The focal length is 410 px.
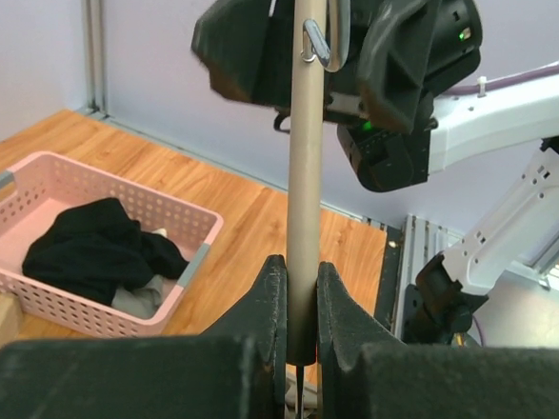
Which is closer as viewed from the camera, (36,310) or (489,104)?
(489,104)

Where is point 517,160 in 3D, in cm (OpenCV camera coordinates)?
(44.4, -9.2, 73.3)

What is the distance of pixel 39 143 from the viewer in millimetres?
768

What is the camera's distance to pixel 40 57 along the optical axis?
29.97 inches

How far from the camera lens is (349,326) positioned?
0.279 feet

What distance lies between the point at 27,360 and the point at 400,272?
742 millimetres

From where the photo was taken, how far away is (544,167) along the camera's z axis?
422 mm

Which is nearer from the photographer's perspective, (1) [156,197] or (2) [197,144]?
(1) [156,197]

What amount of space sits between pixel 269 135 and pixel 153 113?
267 millimetres

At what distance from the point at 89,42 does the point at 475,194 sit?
83.3 centimetres

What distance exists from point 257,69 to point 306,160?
0.357 feet

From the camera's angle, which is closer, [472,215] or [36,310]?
[36,310]

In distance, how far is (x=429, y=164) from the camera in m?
0.34

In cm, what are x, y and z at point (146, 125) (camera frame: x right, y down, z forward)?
(-29.9, -19.0, 95.4)

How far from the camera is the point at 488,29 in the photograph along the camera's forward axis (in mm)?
629

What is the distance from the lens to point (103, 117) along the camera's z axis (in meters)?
0.93

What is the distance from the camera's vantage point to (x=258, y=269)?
2.153 feet

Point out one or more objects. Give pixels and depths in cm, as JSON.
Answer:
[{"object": "bar", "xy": [308, 173], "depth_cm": 12.5}]
